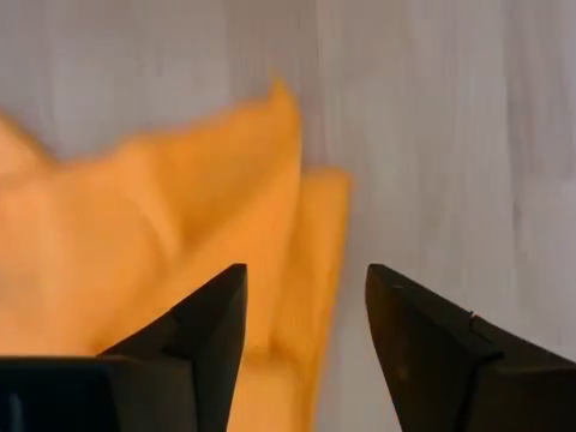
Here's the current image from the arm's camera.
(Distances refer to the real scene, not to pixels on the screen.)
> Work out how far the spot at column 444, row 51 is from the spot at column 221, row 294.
About 17.8 cm apart.
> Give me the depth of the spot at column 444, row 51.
19.8 cm from the camera.
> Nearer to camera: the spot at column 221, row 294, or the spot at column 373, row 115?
The spot at column 221, row 294 is nearer the lens.
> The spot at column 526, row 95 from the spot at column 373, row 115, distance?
About 7.7 cm, straight-line.
